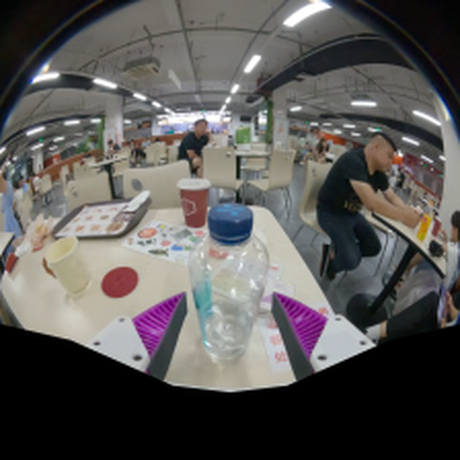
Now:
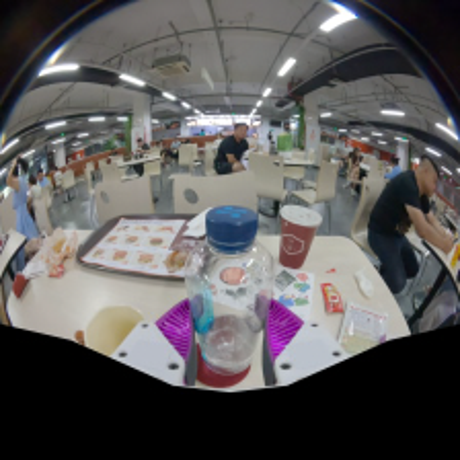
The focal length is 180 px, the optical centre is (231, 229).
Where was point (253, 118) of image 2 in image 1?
[223, 114]
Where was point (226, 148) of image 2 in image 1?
[187, 145]
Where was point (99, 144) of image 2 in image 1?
[74, 147]
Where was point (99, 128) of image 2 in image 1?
[74, 131]
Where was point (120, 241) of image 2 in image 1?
[81, 220]
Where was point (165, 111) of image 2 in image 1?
[136, 112]
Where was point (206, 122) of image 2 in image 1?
[177, 120]
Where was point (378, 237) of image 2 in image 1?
[326, 215]
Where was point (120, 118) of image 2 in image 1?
[93, 120]
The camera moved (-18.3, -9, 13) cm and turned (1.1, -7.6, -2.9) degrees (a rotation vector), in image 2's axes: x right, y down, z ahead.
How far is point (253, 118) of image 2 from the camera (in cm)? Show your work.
In image 1: (223, 114)
Lens distortion: too large to triangulate
Depth by eye ≈ 671.1 cm
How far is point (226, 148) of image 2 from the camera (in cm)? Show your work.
In image 1: (187, 145)
Lens distortion: too large to triangulate
Depth by eye ≈ 226.2 cm
